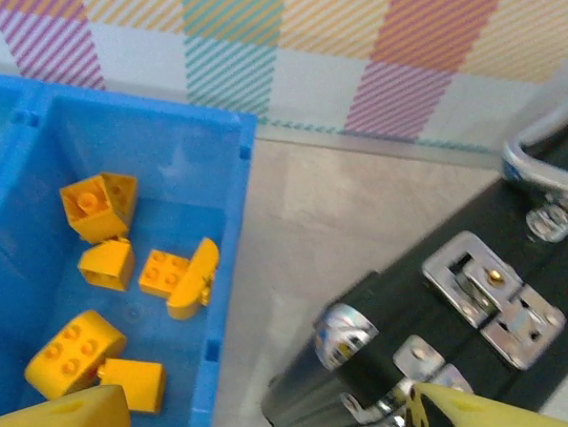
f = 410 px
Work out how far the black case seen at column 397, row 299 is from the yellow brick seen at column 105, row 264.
24.3 centimetres
